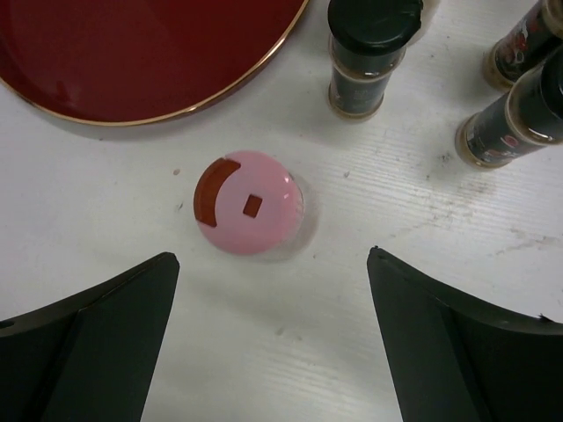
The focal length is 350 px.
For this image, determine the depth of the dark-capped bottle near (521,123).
about 16.8 cm
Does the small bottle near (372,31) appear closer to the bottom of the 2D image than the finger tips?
no
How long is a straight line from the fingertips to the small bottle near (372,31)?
about 10.9 cm
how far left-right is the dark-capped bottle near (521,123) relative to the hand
right 12.3 cm
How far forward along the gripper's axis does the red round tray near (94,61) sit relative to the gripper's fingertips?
about 19.2 cm
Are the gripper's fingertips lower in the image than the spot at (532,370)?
no
